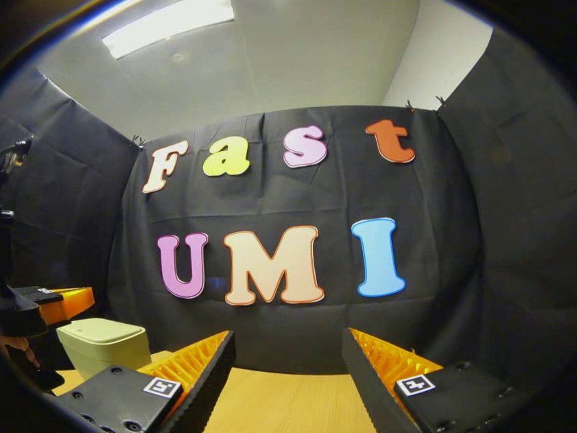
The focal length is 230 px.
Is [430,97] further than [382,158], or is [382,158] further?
[430,97]

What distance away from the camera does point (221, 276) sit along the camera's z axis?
791 mm

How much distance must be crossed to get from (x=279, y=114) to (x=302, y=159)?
39.0 cm

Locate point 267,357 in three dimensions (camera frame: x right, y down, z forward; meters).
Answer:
(-0.081, 0.599, 0.656)

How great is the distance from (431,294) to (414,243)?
22.2 cm

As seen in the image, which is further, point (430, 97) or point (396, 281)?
point (430, 97)

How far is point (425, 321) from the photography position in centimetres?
57.5

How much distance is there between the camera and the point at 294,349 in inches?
25.59

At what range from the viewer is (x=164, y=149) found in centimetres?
110.6

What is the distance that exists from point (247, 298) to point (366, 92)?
8.649 ft

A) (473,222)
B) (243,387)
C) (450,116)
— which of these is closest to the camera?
(243,387)

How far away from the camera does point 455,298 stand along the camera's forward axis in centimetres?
57.5

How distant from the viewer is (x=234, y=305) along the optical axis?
74.5 cm

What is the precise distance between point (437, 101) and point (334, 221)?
120.0 cm

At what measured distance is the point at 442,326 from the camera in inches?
21.61

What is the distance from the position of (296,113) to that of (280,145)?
0.898 feet

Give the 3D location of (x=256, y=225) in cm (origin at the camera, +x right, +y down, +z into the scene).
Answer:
(-12.3, 3.8, 83.8)

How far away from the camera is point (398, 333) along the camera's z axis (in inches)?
23.02

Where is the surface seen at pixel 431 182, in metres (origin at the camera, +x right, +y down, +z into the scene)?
(0.585, -0.173, 0.753)

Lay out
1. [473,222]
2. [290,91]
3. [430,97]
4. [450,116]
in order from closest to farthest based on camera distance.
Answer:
1. [473,222]
2. [450,116]
3. [430,97]
4. [290,91]

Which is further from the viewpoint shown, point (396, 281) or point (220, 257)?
point (220, 257)

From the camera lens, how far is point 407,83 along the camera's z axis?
1.381m

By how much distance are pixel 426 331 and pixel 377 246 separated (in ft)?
1.363
